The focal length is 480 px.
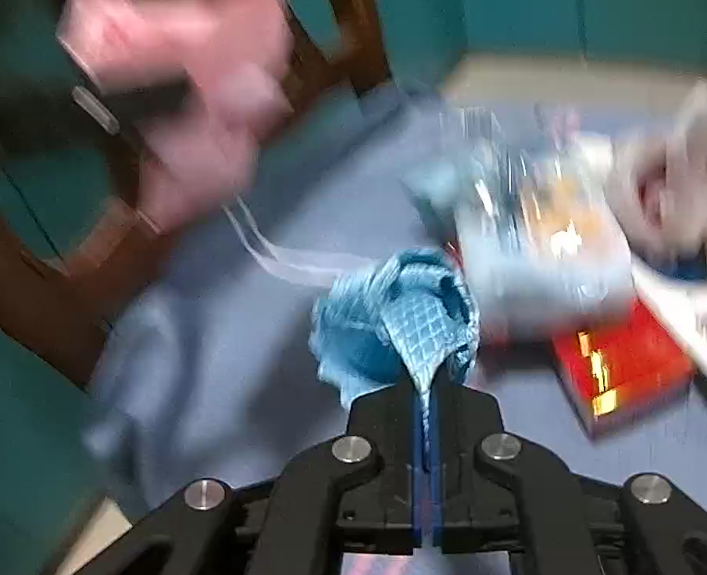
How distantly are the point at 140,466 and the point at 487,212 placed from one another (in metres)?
0.249

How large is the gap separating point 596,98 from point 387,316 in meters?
1.395

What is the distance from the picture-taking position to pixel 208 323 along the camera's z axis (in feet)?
1.009

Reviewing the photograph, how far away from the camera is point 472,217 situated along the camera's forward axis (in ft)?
0.754

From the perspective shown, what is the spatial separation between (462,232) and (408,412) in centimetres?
14.7

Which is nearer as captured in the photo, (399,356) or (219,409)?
(399,356)

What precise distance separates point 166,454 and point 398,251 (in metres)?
0.200

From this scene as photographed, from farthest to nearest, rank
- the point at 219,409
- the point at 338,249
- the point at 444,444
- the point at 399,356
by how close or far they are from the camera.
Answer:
the point at 338,249
the point at 219,409
the point at 399,356
the point at 444,444

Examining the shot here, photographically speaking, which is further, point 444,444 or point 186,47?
point 186,47

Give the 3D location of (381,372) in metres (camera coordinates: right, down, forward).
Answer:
(0.007, 0.023, 0.132)

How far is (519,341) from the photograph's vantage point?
0.804 feet

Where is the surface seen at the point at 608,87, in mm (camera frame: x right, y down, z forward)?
(776, -609, 1233)

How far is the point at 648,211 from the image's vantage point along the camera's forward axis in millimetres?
213

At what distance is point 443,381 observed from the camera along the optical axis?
0.106 metres

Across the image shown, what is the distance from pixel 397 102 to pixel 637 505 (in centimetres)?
44.4

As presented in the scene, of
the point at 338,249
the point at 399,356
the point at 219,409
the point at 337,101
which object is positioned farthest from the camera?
the point at 337,101

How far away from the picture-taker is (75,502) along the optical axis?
635mm

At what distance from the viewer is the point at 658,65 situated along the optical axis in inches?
47.36

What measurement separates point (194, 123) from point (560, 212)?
0.186 metres

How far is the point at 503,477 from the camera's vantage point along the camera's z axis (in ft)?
0.248

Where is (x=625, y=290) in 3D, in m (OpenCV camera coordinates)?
(0.125, 0.004, 0.198)

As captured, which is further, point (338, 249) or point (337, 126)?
point (337, 126)

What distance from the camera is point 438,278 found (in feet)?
0.432
